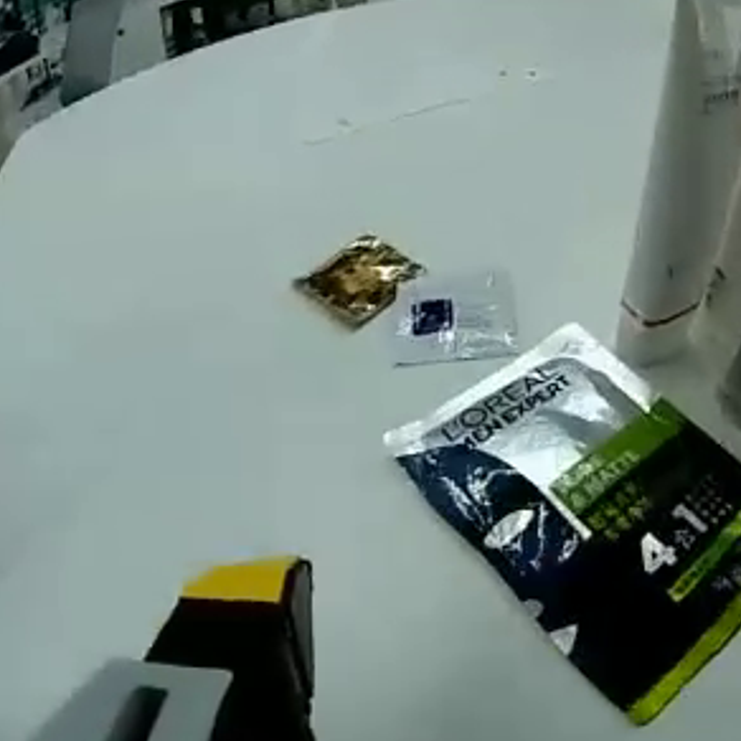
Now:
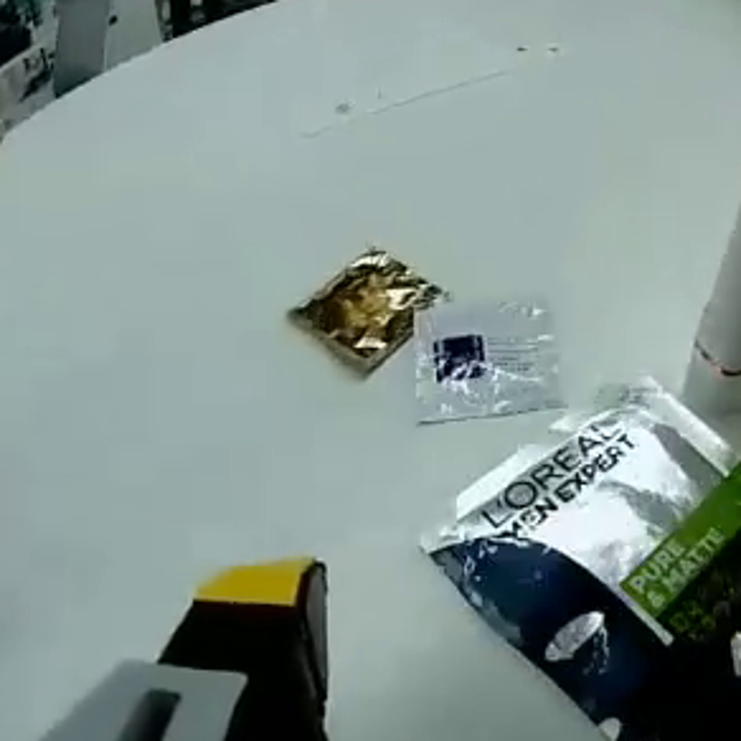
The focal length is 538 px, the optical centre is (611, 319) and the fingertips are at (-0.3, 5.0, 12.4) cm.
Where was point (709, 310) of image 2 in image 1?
[630, 274]
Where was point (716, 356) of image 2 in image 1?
[639, 310]
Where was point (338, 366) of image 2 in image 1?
[333, 322]
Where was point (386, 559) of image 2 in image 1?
[360, 470]
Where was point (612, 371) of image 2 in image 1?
[556, 328]
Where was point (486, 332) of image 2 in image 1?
[455, 298]
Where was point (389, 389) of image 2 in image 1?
[373, 340]
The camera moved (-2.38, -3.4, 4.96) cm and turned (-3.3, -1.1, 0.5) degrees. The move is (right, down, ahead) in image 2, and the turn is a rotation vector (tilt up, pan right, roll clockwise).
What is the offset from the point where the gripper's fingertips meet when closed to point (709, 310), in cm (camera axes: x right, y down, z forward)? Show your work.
Match in image 1: (630, 274)
Lens distortion: small
With the camera's turn undone = (630, 274) rotated by (3.3, 1.1, -0.5) degrees = (640, 242)
Disparity in x = 640 - 709 = -69 px
Pixels from centre = 640 - 611 = 29 px
Depth = (focal length · move right - pixels from centre · move ahead) / disparity = (538 · (-2.38) - 29 · 4.96) / (-69) = (-1280.44 - 143.84) / (-69) = -1424.28 / (-69) = 20.6 cm
Right of the camera = (x - centre x) · depth / focal length = (709 - 611) · 20.6 / 538 = 3.8 cm
Down from the camera = (y - centre y) · depth / focal length = (310 - 319) · 20.6 / 538 = -0.3 cm
Offset = (right, down, depth) - fingertips = (3.8, -0.3, 20.6) - (-0.3, 5.0, 12.4) = (4.1, -5.3, 8.2) cm
If I closed now, would that point be between the fingertips? no
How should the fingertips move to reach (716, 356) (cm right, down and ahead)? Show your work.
Match in image 1: (639, 310)
Lens distortion: small
With the camera's turn undone = (639, 310) rotated by (3.3, 1.1, -0.5) degrees = (649, 279)
Disparity in y = 279 - 356 = -77 px
Pixels from centre = 279 - 319 = -40 px
Depth = (focal length · move down - pixels from centre · move ahead) / disparity = (538 · (-3.4) - (-40) · 4.96) / (-77) = (-1829.2 - (-198.4)) / (-77) = -1630.8 / (-77) = 21.2 cm
Right of the camera = (x - centre x) · depth / focal length = (716 - 611) · 21.2 / 538 = 4.1 cm
Down from the camera = (y - centre y) · depth / focal length = (356 - 319) · 21.2 / 538 = 1.5 cm
Offset = (right, down, depth) - fingertips = (4.1, 1.5, 21.2) - (-0.3, 5.0, 12.4) = (4.4, -3.5, 8.8) cm
If I closed now, would that point be between the fingertips? no
